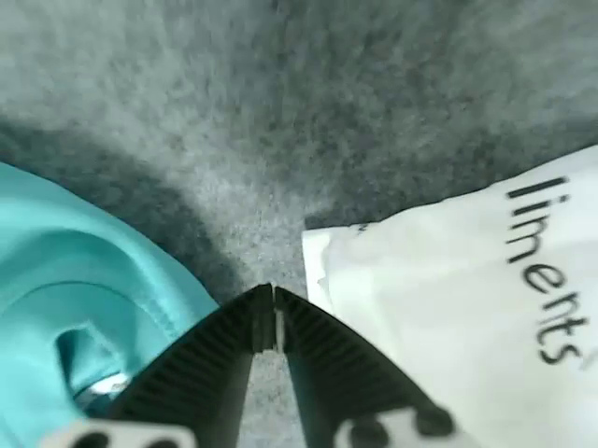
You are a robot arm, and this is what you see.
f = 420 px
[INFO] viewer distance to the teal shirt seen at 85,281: 12.9 cm.
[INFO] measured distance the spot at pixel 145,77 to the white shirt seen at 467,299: 14.4 cm.
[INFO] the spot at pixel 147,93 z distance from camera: 14.0 cm.
